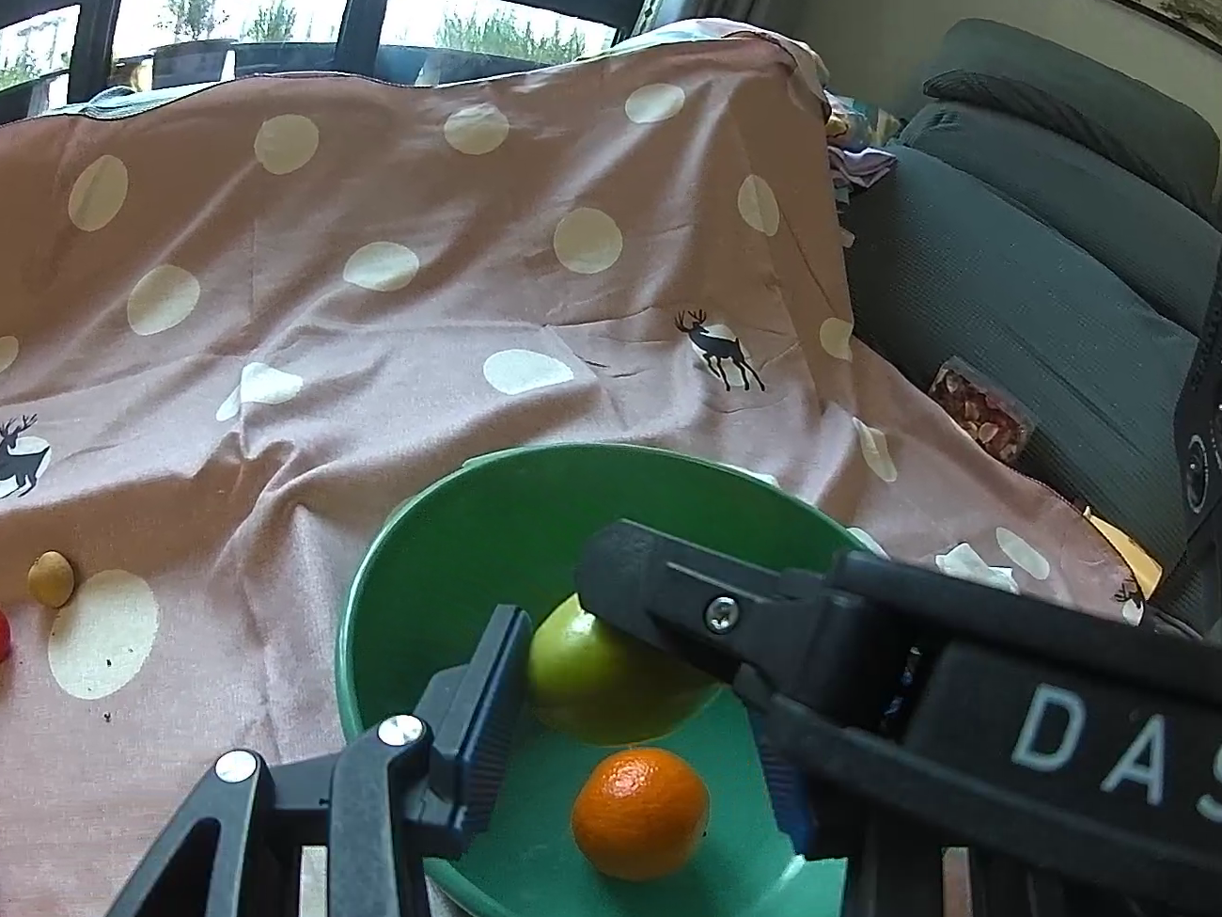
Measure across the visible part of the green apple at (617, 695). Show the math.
Physical size ≈ 3.2 cm
Endpoints: (531, 642), (672, 730)
Size in pixels = sqrt((672 - 531)^2 + (730 - 642)^2) = 166 px
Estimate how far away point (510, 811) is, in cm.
17.7
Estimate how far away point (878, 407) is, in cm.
58.5
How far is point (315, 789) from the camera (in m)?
0.065
